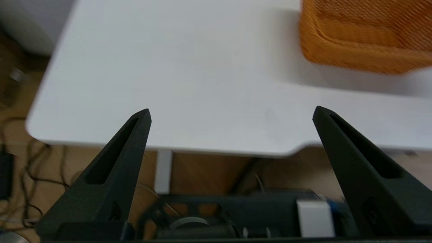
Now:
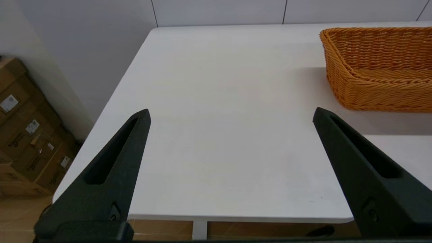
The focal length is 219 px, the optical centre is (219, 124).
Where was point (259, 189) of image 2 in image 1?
[219, 128]
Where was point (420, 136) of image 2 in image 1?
[356, 92]
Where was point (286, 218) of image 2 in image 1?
[238, 152]
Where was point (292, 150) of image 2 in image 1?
[252, 95]
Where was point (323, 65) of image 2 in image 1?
[296, 8]
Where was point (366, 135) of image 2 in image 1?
[315, 87]
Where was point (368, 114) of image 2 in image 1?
[323, 67]
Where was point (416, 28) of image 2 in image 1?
out of view
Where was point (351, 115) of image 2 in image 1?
[309, 66]
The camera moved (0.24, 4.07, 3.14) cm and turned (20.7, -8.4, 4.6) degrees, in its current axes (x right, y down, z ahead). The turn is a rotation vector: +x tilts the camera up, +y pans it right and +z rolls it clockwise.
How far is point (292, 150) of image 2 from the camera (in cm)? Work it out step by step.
Match in image 1: (252, 95)
Lens distortion: small
Without the rotation = (252, 95) rotated by (-20.7, 8.4, -4.6) degrees = (288, 172)
Disparity in y = 172 − 150 = 22 px
Pixels from centre = 172 − 124 = 48 px
Depth = (focal length × move down − pixels from centre × move ahead) ÷ disparity = (219 × 4.07 − 48 × 3.14) ÷ 22 = (891.33 − 150.72) ÷ 22 = 740.61 ÷ 22 = 33.7 cm
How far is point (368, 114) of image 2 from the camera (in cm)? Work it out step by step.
Match in image 1: (323, 67)
Lens distortion: small
Without the rotation = (323, 67) rotated by (-20.7, 8.4, -4.6) degrees = (359, 136)
Disparity in y = 136 − 114 = 22 px
Pixels from centre = 136 − 124 = 12 px
Depth = (focal length × move down − pixels from centre × move ahead) ÷ disparity = (219 × 4.07 − 12 × 3.14) ÷ 22 = (891.33 − 37.68) ÷ 22 = 853.65 ÷ 22 = 38.8 cm
